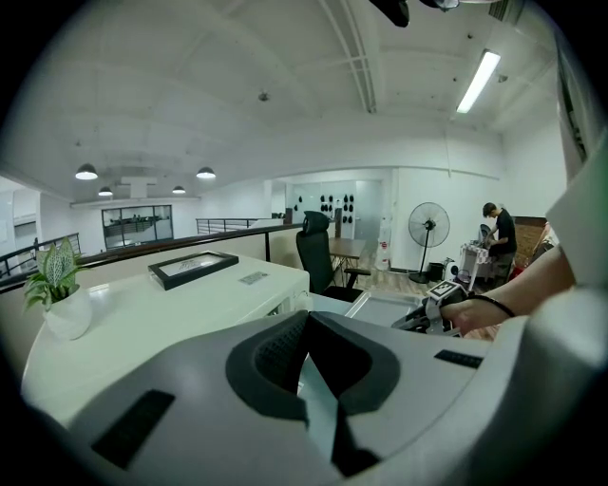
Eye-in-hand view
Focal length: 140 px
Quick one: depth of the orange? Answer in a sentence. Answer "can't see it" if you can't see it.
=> can't see it
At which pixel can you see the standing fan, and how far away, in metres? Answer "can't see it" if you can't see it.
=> x=427, y=227, 2.05 metres
